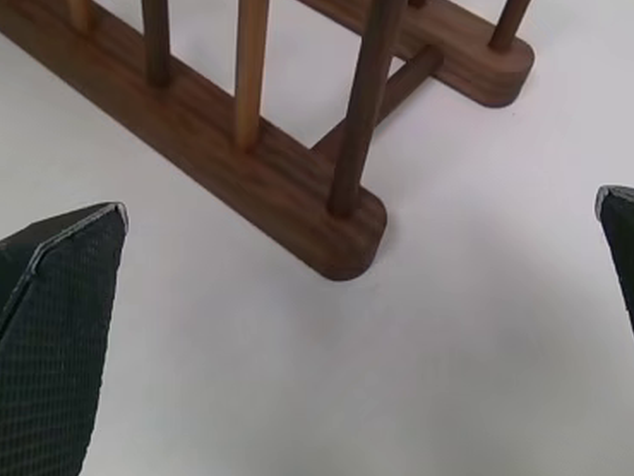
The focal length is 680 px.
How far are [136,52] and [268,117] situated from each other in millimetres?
49

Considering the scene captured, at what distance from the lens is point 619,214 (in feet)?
0.326

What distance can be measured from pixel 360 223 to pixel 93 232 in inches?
4.38

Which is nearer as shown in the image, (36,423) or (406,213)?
(36,423)

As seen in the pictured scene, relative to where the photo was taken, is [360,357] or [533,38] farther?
[533,38]

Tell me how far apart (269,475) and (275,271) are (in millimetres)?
57

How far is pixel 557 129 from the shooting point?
0.239 meters

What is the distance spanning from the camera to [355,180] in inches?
7.10

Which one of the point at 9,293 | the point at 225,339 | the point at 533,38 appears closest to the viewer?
the point at 9,293

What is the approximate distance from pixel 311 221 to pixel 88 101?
93mm

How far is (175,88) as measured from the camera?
20.8 centimetres

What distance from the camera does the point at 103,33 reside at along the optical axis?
22.0 centimetres

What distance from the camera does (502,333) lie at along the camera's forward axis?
18.8cm

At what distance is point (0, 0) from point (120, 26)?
44mm

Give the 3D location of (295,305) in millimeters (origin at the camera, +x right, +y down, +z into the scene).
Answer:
(-6, 18, 190)

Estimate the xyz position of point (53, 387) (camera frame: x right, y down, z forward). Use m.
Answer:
(-0.029, 0.017, 0.075)

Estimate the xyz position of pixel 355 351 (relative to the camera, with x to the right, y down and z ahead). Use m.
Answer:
(0.010, 0.030, 0.184)

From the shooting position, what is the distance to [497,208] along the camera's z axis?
21.5 centimetres

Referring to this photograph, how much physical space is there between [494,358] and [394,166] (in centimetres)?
7.0

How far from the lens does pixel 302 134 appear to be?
22.7 centimetres

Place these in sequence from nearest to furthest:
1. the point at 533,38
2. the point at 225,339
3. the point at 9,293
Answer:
the point at 9,293 → the point at 225,339 → the point at 533,38

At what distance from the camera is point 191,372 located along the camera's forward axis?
0.175m

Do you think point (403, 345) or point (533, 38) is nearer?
point (403, 345)
